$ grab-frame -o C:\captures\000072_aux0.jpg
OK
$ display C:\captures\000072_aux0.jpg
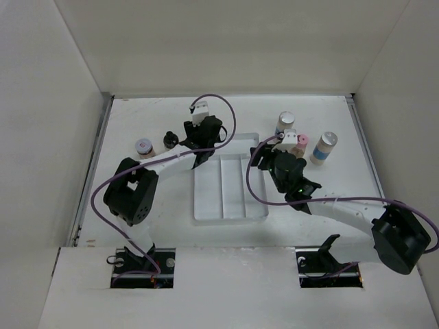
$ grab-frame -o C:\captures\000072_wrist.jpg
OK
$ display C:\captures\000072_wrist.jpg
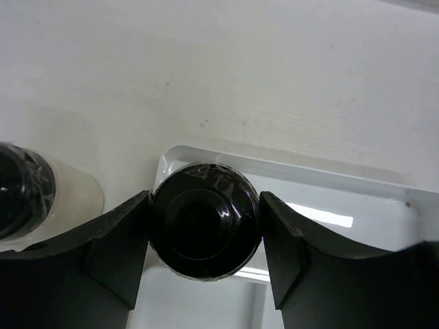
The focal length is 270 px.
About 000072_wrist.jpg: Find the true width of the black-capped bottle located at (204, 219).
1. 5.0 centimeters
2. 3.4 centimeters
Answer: 1
